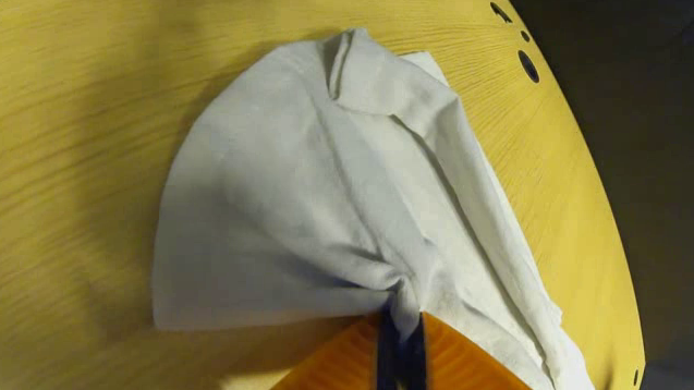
direct distance the point at (x=252, y=291)–the trousers located at (x=315, y=192): 4.9cm
real distance the point at (x=484, y=287) to the point at (x=256, y=326): 13.4cm
sensor-to-trousers located at (x=315, y=192) distance: 13.5cm
shallower of the point at (x=412, y=356) and the point at (x=484, y=287): the point at (x=412, y=356)
est. distance the point at (x=513, y=207) to the point at (x=452, y=154): 10.8cm
the point at (x=256, y=326) camera range: 11.6cm
the point at (x=513, y=207) depth beyond the point at (x=173, y=367): 16.0cm
